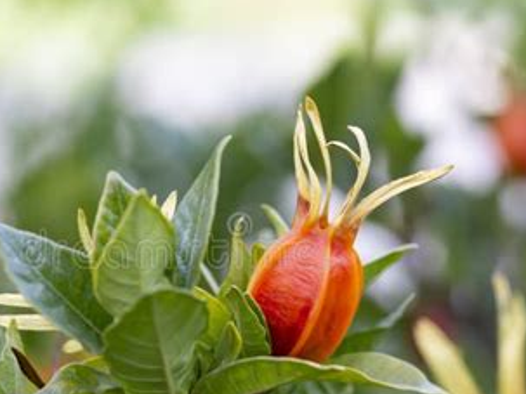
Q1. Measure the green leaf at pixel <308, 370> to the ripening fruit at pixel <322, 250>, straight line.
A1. 2.4 centimetres

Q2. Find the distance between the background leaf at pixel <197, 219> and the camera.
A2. 37.9 centimetres

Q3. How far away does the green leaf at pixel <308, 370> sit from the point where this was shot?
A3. 36.4 centimetres

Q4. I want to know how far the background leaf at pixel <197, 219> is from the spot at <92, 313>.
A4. 2.5 centimetres

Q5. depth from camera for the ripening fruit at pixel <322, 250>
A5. 37.6 centimetres

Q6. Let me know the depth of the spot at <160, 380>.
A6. 36.5 centimetres

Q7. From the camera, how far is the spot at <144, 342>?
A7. 35.5 centimetres

